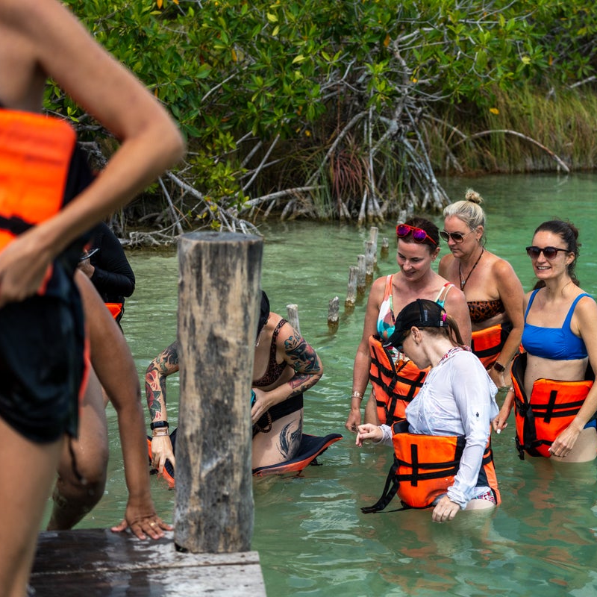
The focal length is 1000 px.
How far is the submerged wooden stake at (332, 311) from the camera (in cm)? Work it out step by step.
Edge pixels: (334, 296), (333, 326)
True size ≈ 28.8 cm
Size in the image = √((334 − 333)² + (326 − 296)²) = 30 px
Distance = focal length × true size / size in the image = 1000 × 28.8 / 30 = 960.0 cm
